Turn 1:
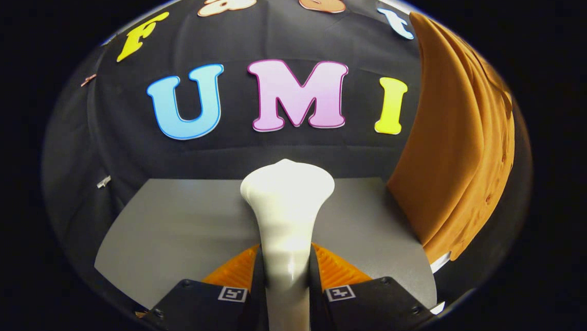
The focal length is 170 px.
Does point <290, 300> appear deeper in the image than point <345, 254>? Nope
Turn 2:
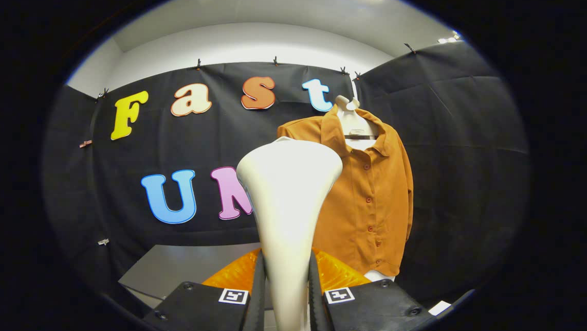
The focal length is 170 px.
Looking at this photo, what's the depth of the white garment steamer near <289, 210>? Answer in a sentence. The white garment steamer near <289, 210> lies at roughly 0.116 m from the camera.
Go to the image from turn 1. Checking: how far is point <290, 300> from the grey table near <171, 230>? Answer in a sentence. The straight-line distance between point <290, 300> and the grey table near <171, 230> is 0.209 m.
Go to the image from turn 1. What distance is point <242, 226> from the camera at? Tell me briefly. Looking through the camera, point <242, 226> is about 0.209 m away.
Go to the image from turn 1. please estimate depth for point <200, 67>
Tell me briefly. The distance between the lens and point <200, 67> is 0.457 m.
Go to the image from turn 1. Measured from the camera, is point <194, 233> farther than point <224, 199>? Nope
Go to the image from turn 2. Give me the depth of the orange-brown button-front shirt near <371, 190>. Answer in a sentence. From where the picture was taken, the orange-brown button-front shirt near <371, 190> is about 0.434 m away.
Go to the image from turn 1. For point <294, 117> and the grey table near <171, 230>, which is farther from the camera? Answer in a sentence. Comparing point <294, 117> with the grey table near <171, 230>, the object at greater depth is point <294, 117>.
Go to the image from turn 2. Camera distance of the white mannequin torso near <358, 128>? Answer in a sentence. Looking through the camera, the white mannequin torso near <358, 128> is about 0.455 m away.
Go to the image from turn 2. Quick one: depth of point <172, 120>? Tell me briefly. The depth of point <172, 120> is 0.740 m.
